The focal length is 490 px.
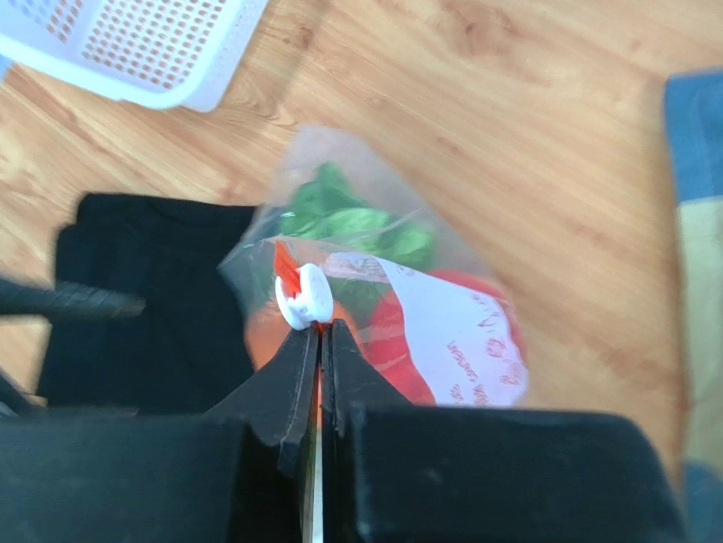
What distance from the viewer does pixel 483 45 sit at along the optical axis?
464 millimetres

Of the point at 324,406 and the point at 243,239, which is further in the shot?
the point at 243,239

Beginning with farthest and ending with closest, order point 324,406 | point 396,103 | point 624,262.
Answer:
point 396,103, point 624,262, point 324,406

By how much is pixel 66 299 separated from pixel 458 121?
1.277ft

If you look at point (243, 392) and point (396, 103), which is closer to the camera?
point (243, 392)

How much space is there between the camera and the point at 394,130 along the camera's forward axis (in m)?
0.462

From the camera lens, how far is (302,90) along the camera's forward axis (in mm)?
477

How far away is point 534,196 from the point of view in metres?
0.441

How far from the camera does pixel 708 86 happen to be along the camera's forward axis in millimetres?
382

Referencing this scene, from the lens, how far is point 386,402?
83mm

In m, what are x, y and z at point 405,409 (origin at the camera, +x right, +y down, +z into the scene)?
(0.003, 0.010, 0.035)

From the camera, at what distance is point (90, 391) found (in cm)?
45.1

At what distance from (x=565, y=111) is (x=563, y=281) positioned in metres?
0.153

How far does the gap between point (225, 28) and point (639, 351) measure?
425mm

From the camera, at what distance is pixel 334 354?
10.9cm

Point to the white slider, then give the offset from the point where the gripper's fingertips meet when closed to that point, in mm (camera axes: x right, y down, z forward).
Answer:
(304, 296), offset (-1, -10, -21)

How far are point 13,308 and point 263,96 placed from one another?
0.388 meters

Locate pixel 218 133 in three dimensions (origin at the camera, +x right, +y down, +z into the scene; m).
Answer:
(-0.145, -0.141, 0.481)
